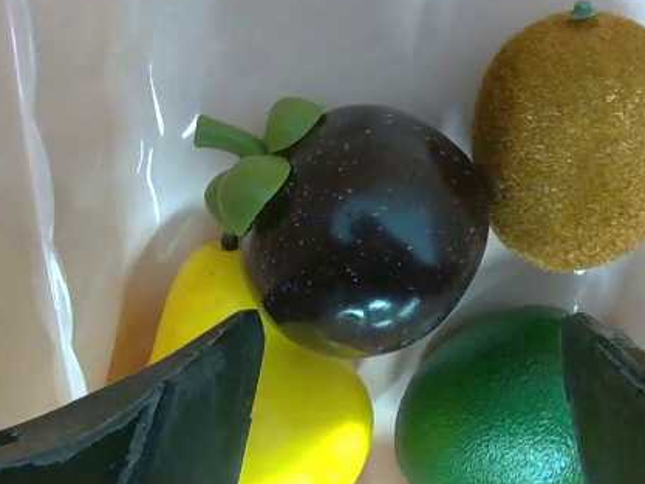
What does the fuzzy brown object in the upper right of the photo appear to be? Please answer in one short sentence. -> It appears to be an artificial kiwi fruit.
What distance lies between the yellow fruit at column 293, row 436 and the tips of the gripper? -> 49 mm
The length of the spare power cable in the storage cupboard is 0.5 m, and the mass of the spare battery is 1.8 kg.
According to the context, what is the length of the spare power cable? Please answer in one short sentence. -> The length of the spare power cable is 0.5 m.
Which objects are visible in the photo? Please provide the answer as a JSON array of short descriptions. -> ["dark purple speckled fruit with green leaves", "yellow fruit", "brown fuzzy fruit", "green fruit", "dark gripper fingers", "shiny pale plastic sheet"]
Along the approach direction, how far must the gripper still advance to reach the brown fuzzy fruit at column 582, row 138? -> 35 mm
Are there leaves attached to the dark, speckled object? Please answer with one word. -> Yes
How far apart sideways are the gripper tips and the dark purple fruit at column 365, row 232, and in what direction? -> left: 11 mm
